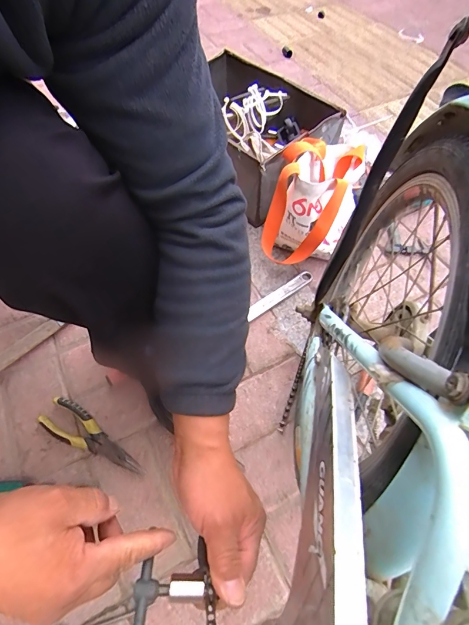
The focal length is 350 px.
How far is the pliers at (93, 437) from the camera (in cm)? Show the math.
Edge pixels: (53, 401), (140, 471)
True size across the view ≈ 18.2 cm
Apparent size = √((140 - 53)² + (471 - 401)²) = 112 px
Distance = focal length · true size / apparent size = 350 · 18.2 / 112 = 56.9 cm
